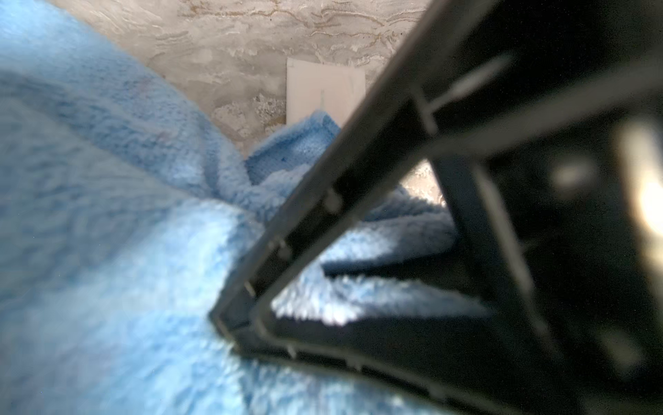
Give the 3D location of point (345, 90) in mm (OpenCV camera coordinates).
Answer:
(11, -66, 149)

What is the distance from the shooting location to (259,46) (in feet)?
0.457

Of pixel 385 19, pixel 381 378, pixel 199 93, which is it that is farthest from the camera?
pixel 385 19

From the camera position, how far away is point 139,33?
0.391 feet

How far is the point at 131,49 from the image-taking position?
0.378 ft

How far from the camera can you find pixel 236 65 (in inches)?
5.14

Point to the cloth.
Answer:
[107,233]

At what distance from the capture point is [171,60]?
0.393 ft

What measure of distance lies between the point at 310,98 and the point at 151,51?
0.084 metres

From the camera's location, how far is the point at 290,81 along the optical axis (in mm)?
138

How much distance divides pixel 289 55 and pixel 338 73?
0.106 feet

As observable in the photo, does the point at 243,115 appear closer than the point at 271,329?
No

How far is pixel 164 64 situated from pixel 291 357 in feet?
0.458

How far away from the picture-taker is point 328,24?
0.163 meters

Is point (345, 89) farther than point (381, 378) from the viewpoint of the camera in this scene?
Yes

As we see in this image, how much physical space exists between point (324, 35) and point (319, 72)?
0.105 ft

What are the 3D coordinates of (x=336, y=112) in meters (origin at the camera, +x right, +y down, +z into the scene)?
(0.005, -0.050, 0.142)

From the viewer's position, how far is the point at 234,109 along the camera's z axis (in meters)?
0.122
